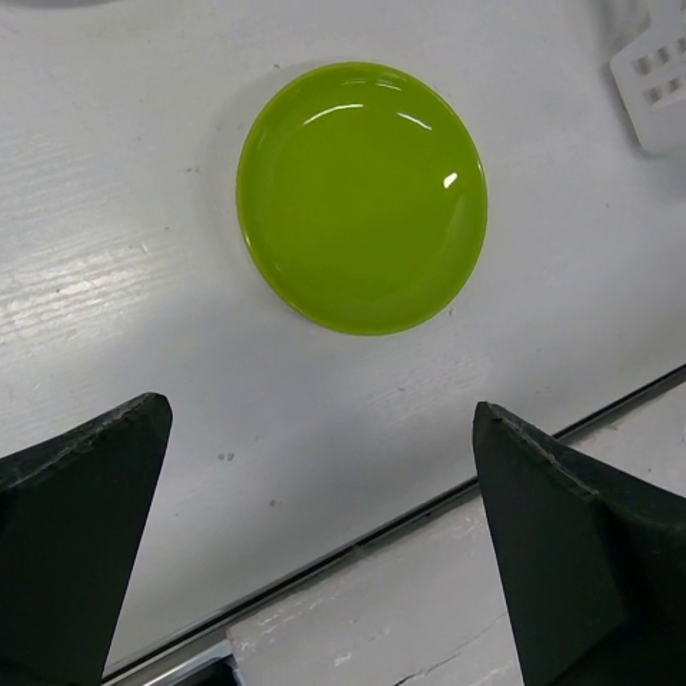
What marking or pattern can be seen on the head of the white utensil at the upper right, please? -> Rows of small rectangular slots
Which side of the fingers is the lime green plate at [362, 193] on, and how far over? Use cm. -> right: 1.7
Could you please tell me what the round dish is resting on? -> The green plate is resting on a white surface.
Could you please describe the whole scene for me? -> A shiny, round green plate sits on a white surface, with part of a white slotted utensil visible at the upper right. Two dark gripper fingers reach in from the lower left and lower right. A dark gap runs diagonally across the lower part of the view, with another whitish, worn surface beyond it.
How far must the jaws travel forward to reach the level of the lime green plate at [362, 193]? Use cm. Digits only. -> 19.4
